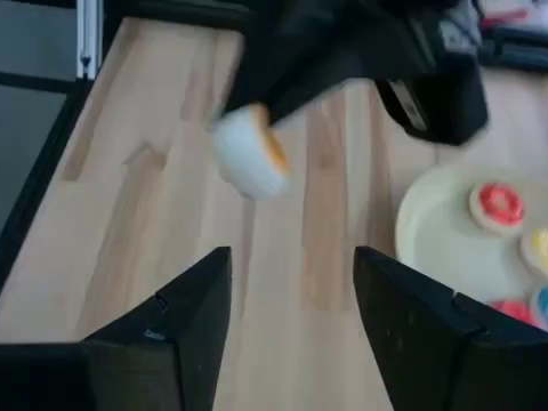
the surface at (409, 361) observed depth - 80 millimeters
farther item, the surface at (258, 144) vs the surface at (43, 156) - the surface at (43, 156)
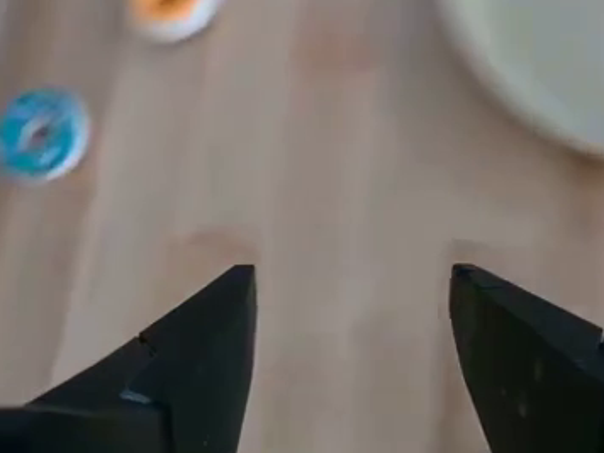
the surface at (441, 341) observed depth - 244 millimeters
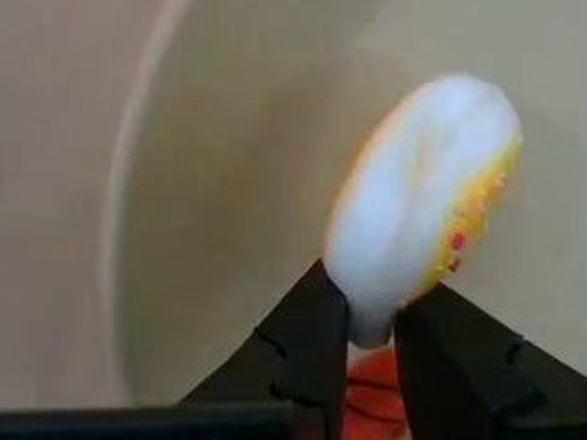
the surface at (420, 208) observed depth - 91 millimeters
